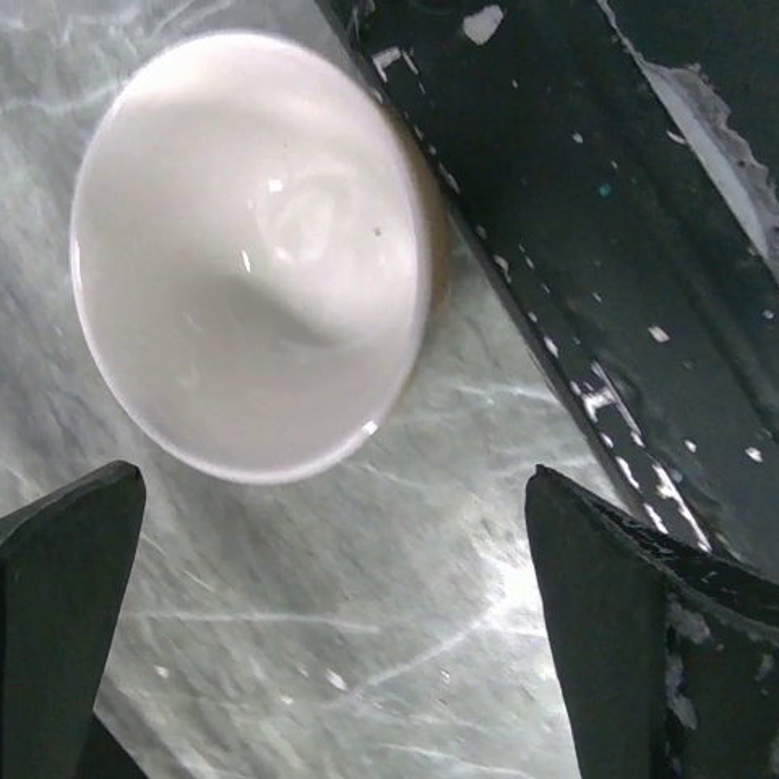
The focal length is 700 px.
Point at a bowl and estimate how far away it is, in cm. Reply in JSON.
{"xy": [258, 226], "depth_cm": 23.0}
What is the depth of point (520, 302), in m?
0.211
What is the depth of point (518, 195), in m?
0.204
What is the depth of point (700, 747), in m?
0.072
